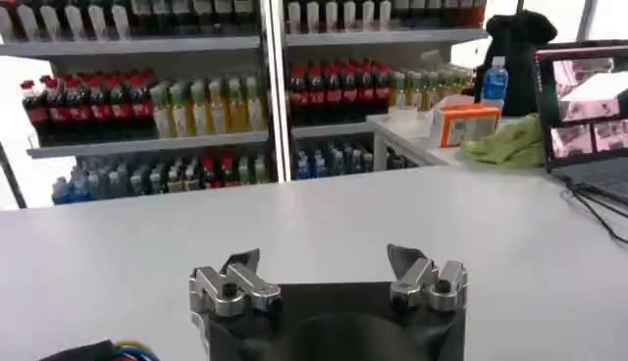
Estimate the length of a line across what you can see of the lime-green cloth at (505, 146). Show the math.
Physical span ≈ 8.9 cm
Edges: (498, 129), (513, 166)
Span in pixels = √((513 - 498)² + (166 - 129)²) = 40 px
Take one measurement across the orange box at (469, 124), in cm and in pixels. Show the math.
Physical span ≈ 15.5 cm
Edges: (433, 127), (497, 122)
Span in pixels = √((497 - 433)² + (127 - 122)²) = 64 px
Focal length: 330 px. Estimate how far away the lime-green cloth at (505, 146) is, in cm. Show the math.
Depth = focal length · physical span / span in pixels = 330 · 8.9 / 40 = 73.4 cm
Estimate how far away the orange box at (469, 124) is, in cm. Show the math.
Depth = focal length · physical span / span in pixels = 330 · 15.5 / 64 = 79.9 cm
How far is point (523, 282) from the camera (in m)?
0.345
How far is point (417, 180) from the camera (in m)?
0.616
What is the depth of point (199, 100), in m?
1.267
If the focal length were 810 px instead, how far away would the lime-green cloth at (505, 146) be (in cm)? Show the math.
Depth = focal length · physical span / span in pixels = 810 · 8.9 / 40 = 180.2 cm
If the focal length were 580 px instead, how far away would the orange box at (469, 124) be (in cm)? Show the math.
Depth = focal length · physical span / span in pixels = 580 · 15.5 / 64 = 140.5 cm
